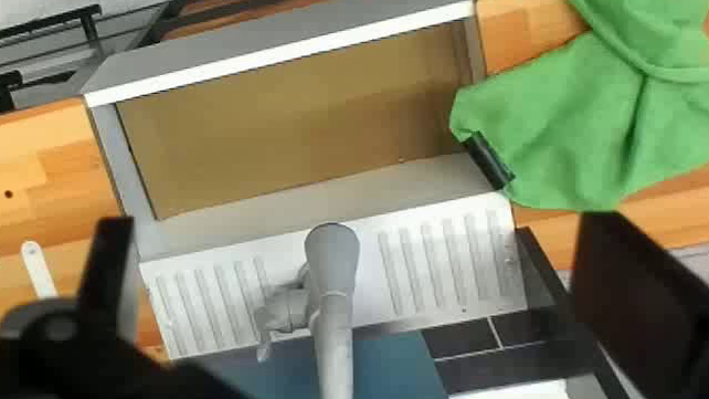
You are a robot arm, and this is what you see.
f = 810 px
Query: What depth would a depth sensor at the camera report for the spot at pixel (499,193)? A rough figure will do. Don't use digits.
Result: Seventy-one centimetres
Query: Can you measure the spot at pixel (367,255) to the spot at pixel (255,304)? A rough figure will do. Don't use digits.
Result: Twelve centimetres
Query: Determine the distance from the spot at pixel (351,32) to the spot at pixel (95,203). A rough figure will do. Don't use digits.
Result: Twenty-seven centimetres
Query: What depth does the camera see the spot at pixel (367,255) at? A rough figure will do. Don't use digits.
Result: Seventy-three centimetres
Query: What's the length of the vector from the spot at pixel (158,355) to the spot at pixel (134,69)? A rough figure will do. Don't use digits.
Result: Twenty-eight centimetres
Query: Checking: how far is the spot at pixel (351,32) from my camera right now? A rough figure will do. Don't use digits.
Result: Sixty-seven centimetres
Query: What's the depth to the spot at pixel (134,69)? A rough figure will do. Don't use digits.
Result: Seventy-two centimetres
